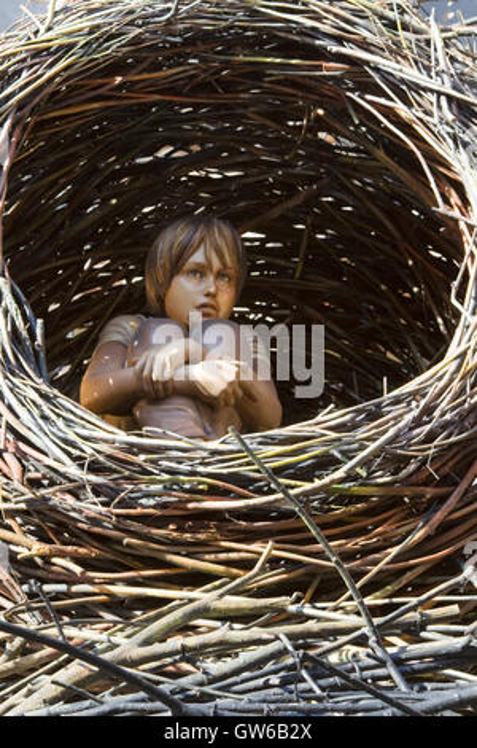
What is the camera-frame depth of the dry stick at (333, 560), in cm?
347.9
